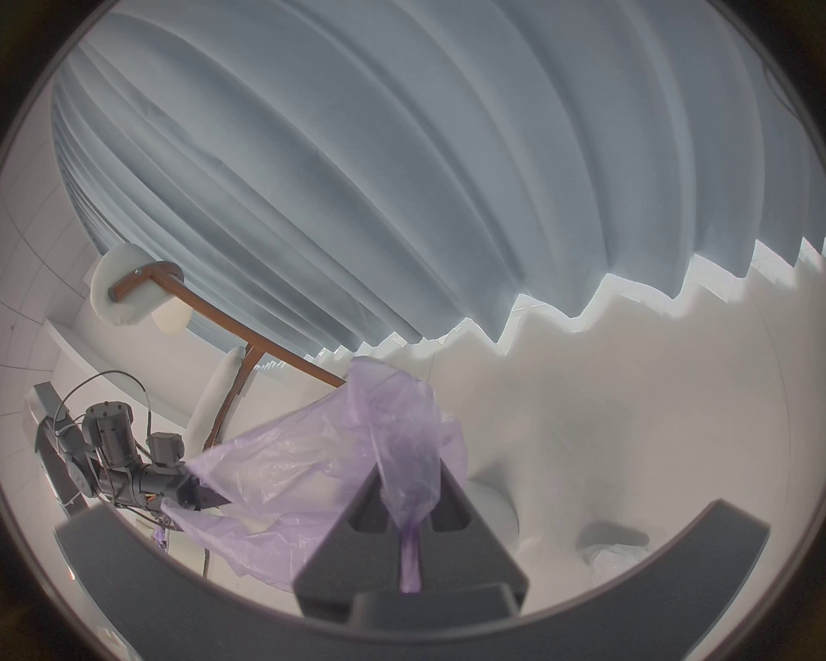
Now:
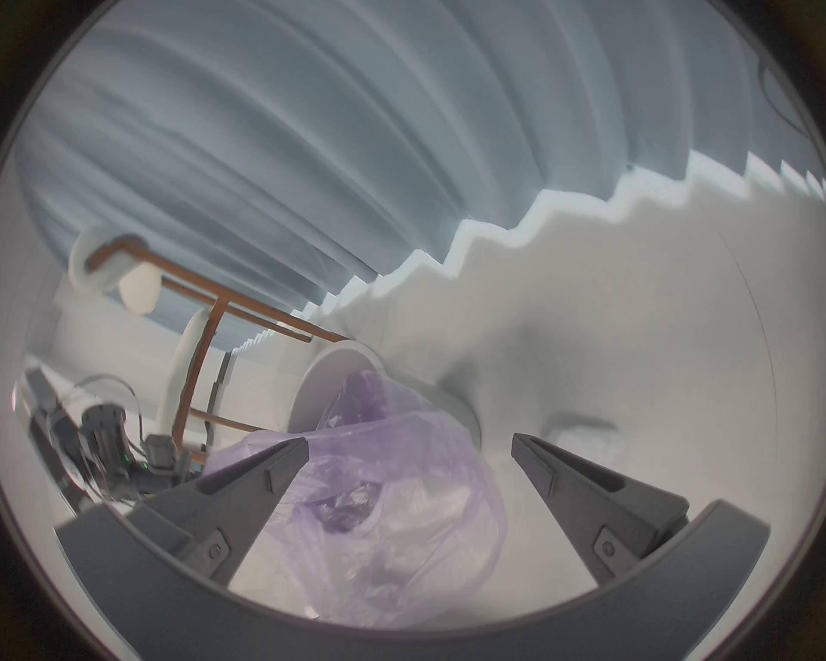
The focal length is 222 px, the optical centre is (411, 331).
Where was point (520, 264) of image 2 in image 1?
[578, 355]
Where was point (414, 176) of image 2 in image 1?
[479, 249]
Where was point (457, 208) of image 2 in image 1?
[516, 282]
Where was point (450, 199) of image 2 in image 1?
[509, 271]
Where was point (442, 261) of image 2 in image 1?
[494, 338]
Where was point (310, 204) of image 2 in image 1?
[360, 262]
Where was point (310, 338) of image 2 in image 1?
[338, 382]
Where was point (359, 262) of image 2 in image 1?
[404, 322]
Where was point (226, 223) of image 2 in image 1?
[266, 262]
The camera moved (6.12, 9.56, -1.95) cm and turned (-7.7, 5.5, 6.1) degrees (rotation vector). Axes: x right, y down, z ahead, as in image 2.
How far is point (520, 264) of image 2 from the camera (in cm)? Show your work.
Match in image 1: (578, 355)
Lens distortion: too large to triangulate
Depth: about 40.4 cm
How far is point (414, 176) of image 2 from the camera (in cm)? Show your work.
Match in image 1: (479, 249)
Lens distortion: too large to triangulate
Depth: about 37.7 cm
